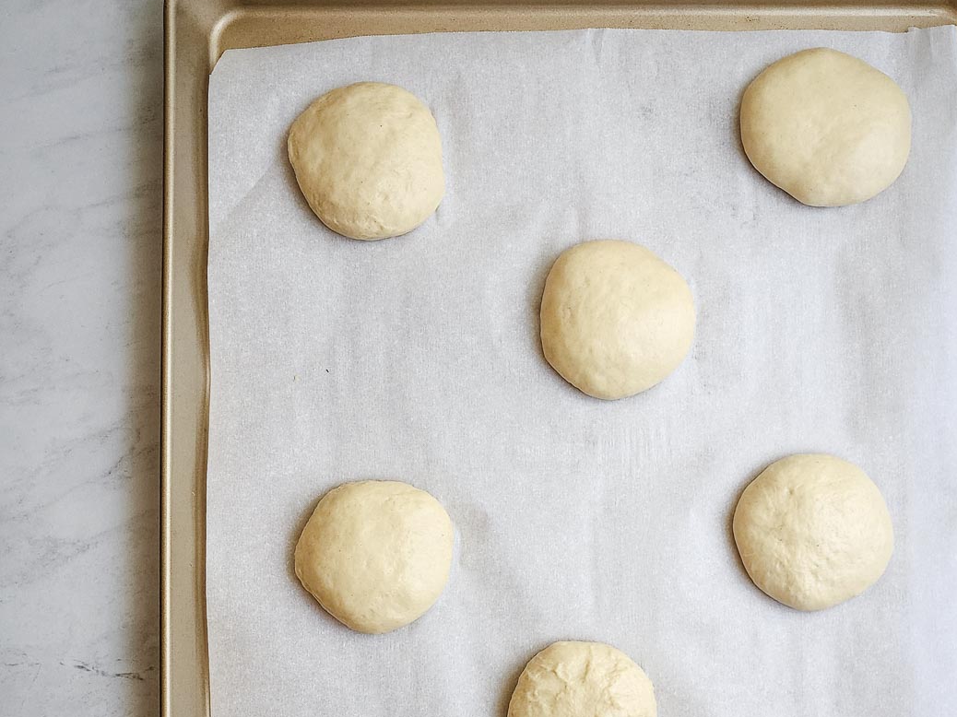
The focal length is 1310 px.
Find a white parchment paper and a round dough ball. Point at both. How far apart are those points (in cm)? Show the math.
White parchment paper: pixel (597, 552), depth ≈ 49.8 cm
Round dough ball: pixel (826, 127), depth ≈ 48.7 cm
Offset across the image ≈ 18.0 cm
Depth offset = 49.8 − 48.7 = 1.1 cm
Total distance = √(offset across the image² + depth offset²) = √(18.0² + 1.1²) = 18.0 cm
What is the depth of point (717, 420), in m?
0.502
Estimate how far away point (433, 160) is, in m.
0.495
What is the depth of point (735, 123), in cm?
50.4
